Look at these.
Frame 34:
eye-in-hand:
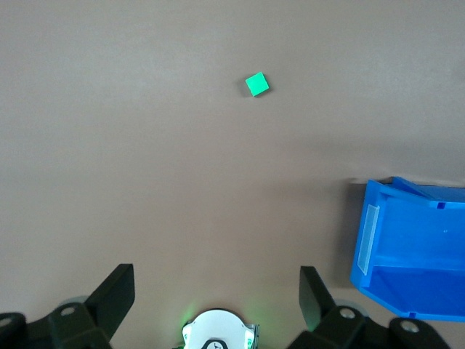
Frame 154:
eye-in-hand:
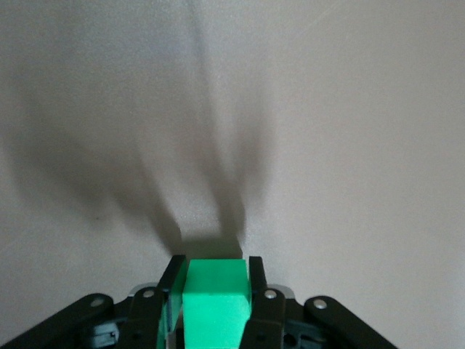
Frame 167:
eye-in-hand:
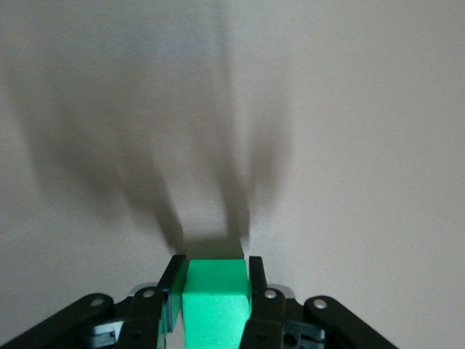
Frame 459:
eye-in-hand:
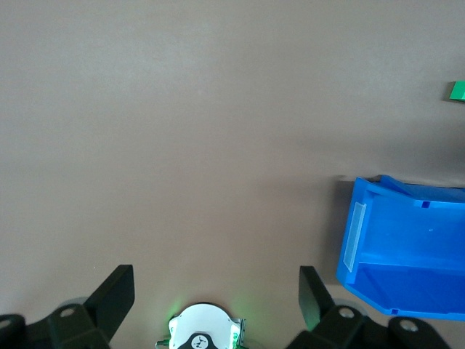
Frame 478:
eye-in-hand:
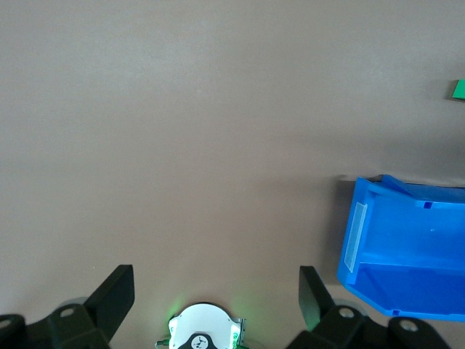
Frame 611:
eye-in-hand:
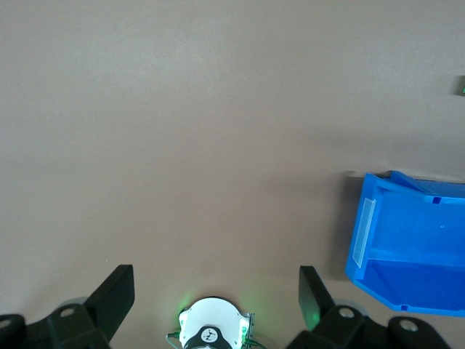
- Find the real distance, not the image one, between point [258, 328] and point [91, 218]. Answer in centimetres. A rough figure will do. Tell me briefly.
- Just about 51 centimetres.
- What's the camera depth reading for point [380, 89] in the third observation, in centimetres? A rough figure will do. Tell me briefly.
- Depth: 14 centimetres.
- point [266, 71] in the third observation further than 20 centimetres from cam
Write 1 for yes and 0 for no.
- 0
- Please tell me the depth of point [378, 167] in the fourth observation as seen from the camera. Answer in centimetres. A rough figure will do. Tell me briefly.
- About 59 centimetres from the camera.
